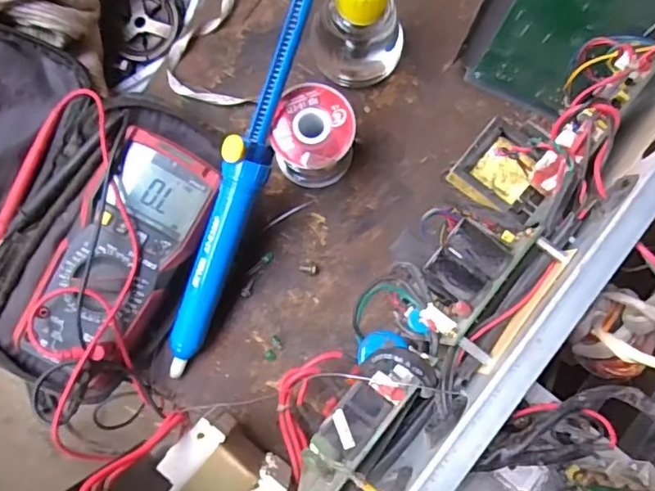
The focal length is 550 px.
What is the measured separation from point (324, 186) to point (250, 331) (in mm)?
135

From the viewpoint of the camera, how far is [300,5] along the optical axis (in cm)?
37.5

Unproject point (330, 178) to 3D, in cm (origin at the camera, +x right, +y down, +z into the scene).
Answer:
(0.3, -5.6, 46.1)

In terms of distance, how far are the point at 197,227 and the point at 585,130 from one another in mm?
268

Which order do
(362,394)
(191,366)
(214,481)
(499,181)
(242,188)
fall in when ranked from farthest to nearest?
(191,366), (242,188), (214,481), (499,181), (362,394)

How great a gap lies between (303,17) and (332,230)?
16.5cm

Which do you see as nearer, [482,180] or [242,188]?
[482,180]

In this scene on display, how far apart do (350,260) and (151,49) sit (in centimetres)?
24.9

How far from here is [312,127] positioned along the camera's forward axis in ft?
1.308

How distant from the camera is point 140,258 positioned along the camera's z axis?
403 millimetres

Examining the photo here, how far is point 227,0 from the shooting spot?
0.465 meters

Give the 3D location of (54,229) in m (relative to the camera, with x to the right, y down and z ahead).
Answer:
(-0.208, -0.012, 0.421)

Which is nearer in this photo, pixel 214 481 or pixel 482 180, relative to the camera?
pixel 482 180

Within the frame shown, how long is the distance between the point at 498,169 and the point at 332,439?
6.66 inches

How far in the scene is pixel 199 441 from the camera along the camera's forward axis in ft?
1.172

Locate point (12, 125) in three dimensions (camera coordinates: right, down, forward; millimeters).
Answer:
(-241, -92, 423)

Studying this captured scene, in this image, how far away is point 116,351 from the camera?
40.3 cm

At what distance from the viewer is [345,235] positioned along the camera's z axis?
454 millimetres

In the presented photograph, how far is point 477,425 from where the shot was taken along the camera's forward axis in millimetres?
241

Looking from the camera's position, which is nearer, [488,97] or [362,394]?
[362,394]

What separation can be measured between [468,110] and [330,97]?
5.39 inches

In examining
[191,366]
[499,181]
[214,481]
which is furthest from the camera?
[191,366]

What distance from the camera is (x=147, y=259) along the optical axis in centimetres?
40.5
